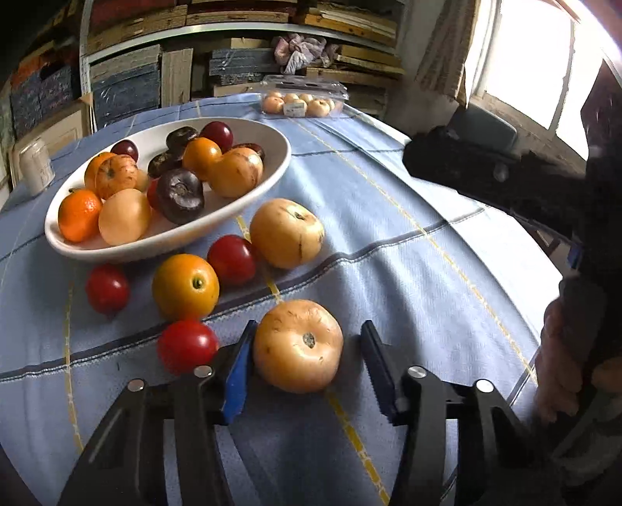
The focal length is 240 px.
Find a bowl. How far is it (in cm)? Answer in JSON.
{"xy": [163, 236], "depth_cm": 10.9}
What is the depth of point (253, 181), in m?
0.17
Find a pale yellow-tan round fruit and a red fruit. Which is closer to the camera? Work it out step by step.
Pale yellow-tan round fruit: at (286, 232), depth ≈ 13.3 cm
Red fruit: at (186, 345), depth ≈ 9.0 cm
Compare the depths: 9.0 < 13.3
Closer to the camera: red fruit
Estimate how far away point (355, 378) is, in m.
0.12
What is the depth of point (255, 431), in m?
0.09
